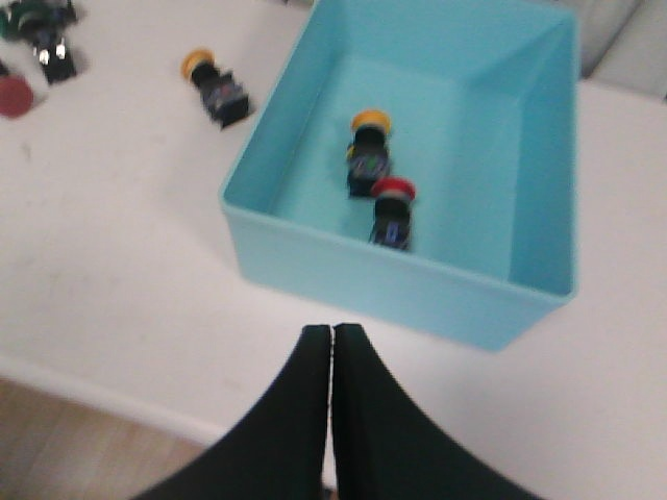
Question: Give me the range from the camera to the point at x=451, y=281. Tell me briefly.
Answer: Roughly 334 millimetres from the viewpoint.

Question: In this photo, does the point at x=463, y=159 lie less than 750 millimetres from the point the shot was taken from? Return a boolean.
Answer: true

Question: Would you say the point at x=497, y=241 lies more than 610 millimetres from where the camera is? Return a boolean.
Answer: false

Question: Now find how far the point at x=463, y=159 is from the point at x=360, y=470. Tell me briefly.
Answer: Roughly 480 millimetres in a straight line.

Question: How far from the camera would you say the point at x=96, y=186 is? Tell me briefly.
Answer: About 454 millimetres.

